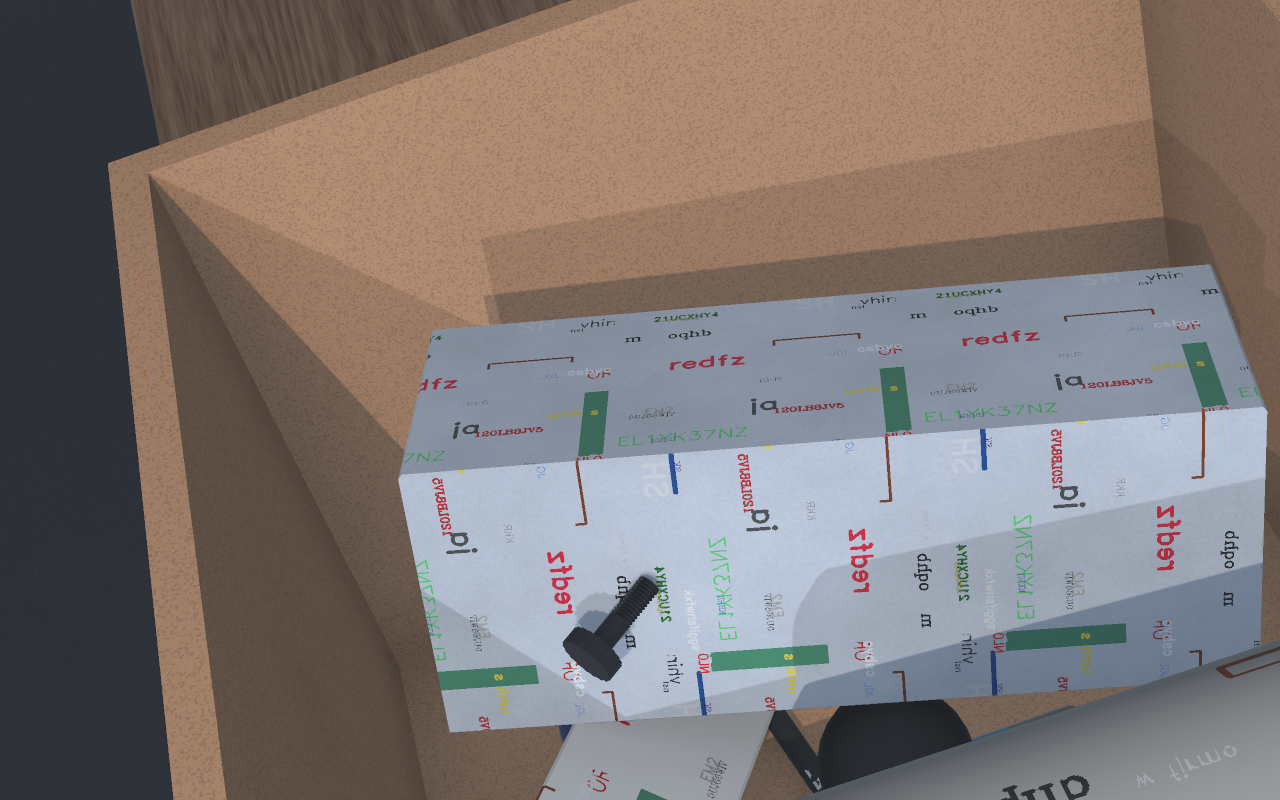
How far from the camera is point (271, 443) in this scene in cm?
66.2

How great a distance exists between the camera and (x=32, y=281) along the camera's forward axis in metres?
2.309

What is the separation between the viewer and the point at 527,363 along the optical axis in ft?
1.891

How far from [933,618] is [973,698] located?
0.151 metres

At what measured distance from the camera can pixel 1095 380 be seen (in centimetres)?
53.8

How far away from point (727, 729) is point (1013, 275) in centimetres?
20.0

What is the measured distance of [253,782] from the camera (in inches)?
19.06

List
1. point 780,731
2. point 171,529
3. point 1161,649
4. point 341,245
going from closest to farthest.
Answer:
point 171,529
point 1161,649
point 341,245
point 780,731

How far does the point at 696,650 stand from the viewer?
0.561 m

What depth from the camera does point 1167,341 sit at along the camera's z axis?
55.0 cm

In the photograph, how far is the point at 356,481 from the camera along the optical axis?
70.6 centimetres

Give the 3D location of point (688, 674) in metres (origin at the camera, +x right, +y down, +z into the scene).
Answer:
(0.012, 0.068, 0.565)

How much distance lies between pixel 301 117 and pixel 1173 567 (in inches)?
10.15

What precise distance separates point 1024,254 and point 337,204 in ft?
0.710

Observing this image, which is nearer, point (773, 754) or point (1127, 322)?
point (1127, 322)

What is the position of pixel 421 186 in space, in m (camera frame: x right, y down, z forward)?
(-0.061, -0.060, 0.639)

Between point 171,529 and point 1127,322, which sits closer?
point 171,529

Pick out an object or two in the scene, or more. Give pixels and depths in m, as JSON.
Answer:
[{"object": "box", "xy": [840, 498], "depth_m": 0.537}]
